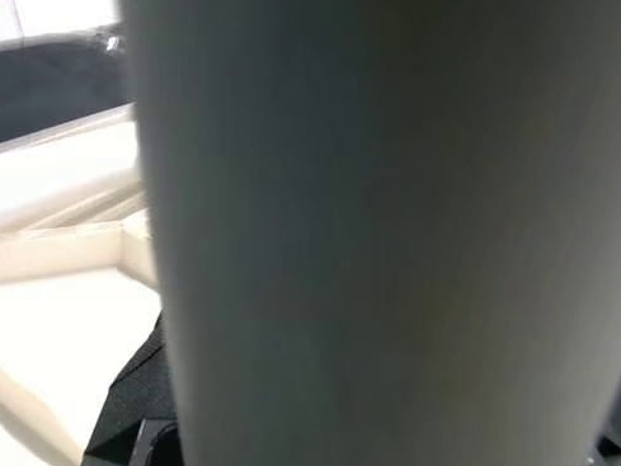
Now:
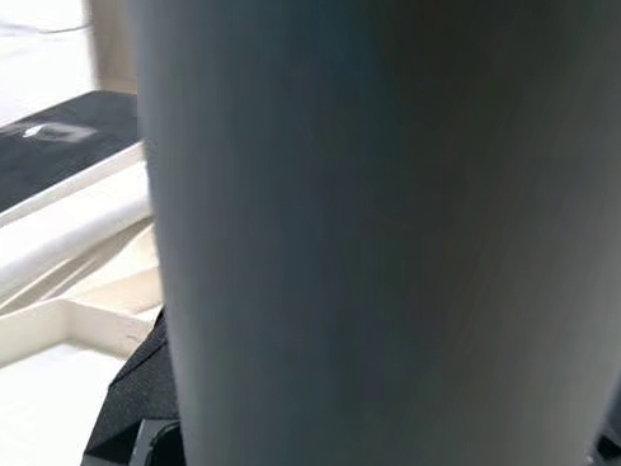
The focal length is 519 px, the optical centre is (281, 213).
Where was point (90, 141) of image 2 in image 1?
hidden
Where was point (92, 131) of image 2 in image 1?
hidden
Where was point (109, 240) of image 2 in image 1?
hidden
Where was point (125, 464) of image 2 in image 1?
on the gripper
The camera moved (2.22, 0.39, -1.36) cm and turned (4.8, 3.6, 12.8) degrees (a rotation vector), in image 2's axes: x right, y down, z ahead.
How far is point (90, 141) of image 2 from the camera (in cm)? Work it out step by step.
Match in image 1: hidden, so can't triangulate
Depth by eye: about 67.5 cm
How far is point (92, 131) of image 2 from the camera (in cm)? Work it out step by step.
Match in image 1: hidden, so can't triangulate
Depth by eye: about 71.1 cm
